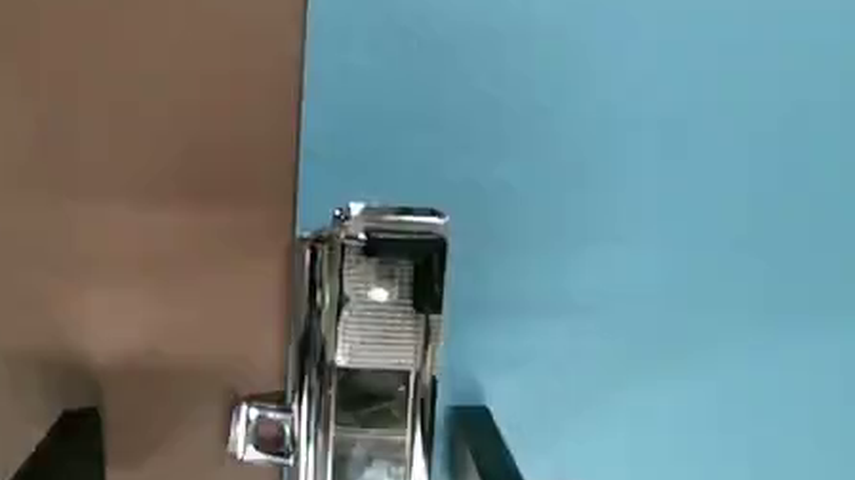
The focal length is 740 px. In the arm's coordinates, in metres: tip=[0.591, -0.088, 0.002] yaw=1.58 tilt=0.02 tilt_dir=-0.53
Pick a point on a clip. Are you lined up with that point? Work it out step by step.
Clip: pixel (370, 421)
Going straight down, the gripper lands at: (283, 423)
Error right in the image ≈ 0.018 m
Error up in the image ≈ 0.005 m
Image right, in the arm's axes = (cos(yaw), sin(yaw)) = (cos(1.58), sin(1.58)) = (-0.009, 1.000)
Image up, in the arm's axes = (-sin(yaw), cos(yaw)) = (-1.000, -0.009)
Move = error right × image right + error up × image up = 0.018 × (-0.009, 1.000) + 0.005 × (-1.000, -0.009) = (-0.005, 0.018) m
Target = tip + move = (0.591, -0.088) + (-0.005, 0.018) = (0.586, -0.070) m
Length of the move = √((-0.005)² + 0.018²) = 0.019 m
Lined up (within 0.02 m)? 0.019 < 0.02, so yes
